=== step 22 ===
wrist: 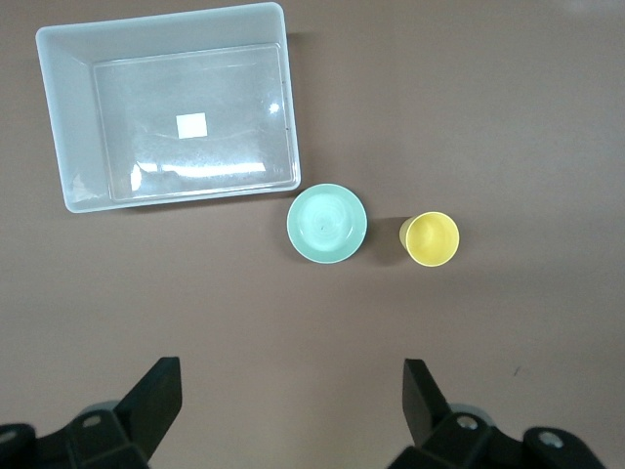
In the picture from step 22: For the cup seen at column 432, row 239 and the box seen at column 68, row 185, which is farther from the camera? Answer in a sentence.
The cup, it's more distant.

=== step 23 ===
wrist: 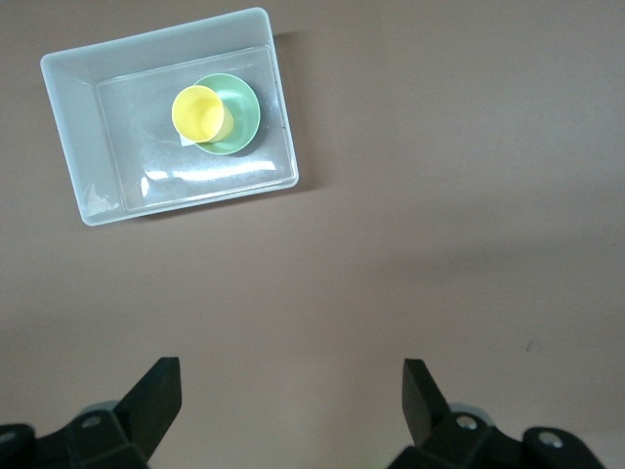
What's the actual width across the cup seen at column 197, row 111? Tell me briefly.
Close to 3.1 in.

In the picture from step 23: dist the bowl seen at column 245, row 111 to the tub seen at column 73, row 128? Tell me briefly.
roughly 10.0 in

